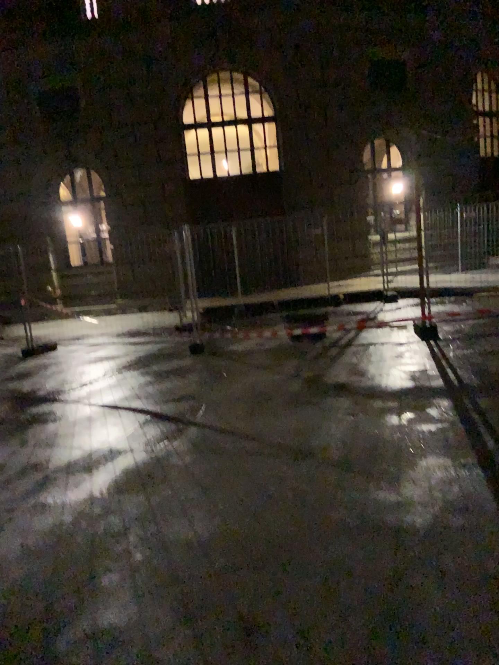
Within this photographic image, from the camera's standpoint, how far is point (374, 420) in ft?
15.2

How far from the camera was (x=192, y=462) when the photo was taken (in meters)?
3.99

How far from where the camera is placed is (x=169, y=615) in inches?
88.1

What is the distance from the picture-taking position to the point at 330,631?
208 centimetres

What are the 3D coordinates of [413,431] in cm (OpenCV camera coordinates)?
(128, 82, 430)

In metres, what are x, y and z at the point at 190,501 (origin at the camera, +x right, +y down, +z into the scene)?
(-0.35, 1.07, 3.35)

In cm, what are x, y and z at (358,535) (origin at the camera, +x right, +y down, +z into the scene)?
(55, 105, 277)

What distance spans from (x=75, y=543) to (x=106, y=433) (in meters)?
1.89

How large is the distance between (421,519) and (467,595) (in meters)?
0.64

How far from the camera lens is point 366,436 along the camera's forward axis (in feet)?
14.0

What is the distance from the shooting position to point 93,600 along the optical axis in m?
2.42

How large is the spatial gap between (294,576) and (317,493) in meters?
0.89

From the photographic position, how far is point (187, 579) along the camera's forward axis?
8.23 feet

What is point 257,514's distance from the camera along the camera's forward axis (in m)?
3.10

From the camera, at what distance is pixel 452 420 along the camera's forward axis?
444cm

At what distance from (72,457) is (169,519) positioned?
1517 millimetres
